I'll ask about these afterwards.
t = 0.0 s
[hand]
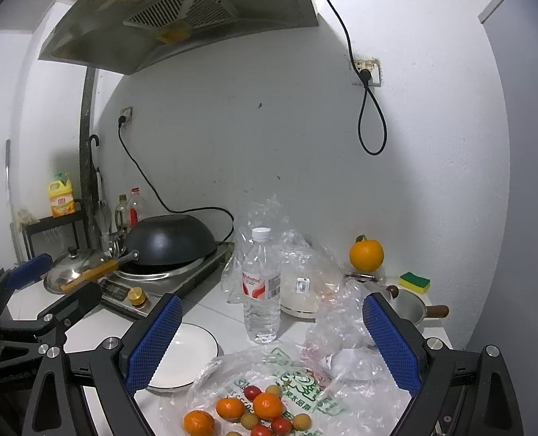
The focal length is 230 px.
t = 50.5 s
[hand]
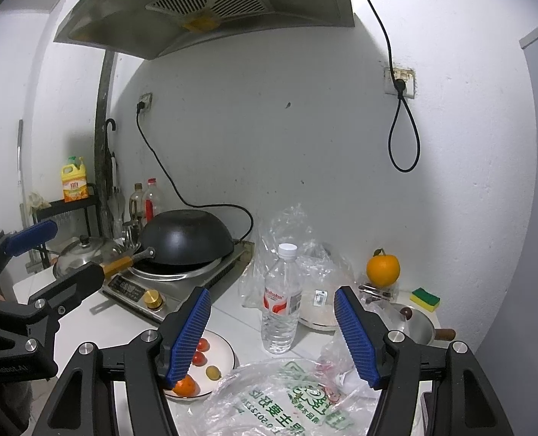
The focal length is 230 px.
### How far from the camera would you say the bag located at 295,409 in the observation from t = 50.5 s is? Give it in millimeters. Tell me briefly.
Its depth is about 283 millimeters.

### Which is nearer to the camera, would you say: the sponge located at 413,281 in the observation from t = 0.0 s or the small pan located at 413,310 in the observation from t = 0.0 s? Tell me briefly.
The small pan is closest.

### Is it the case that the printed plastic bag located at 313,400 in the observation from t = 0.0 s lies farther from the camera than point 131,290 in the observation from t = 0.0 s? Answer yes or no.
No

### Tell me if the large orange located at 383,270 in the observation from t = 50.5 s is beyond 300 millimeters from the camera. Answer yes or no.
Yes

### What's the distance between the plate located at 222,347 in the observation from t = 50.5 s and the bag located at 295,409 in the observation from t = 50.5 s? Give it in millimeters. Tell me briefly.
Straight line: 180 millimeters.

